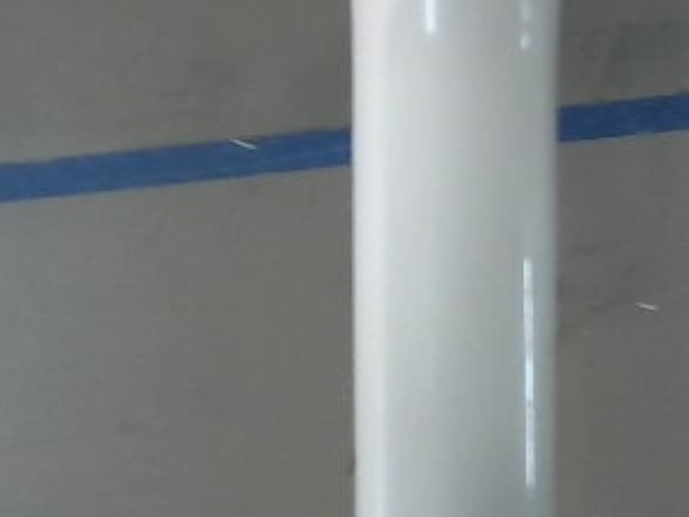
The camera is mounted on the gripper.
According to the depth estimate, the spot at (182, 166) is 10.8 inches from the camera.
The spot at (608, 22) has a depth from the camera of 10.9 inches.
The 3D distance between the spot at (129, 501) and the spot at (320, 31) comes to 5.5 inches.
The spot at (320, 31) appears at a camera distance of 10.5 inches.
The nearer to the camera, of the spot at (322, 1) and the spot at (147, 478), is the spot at (322, 1).
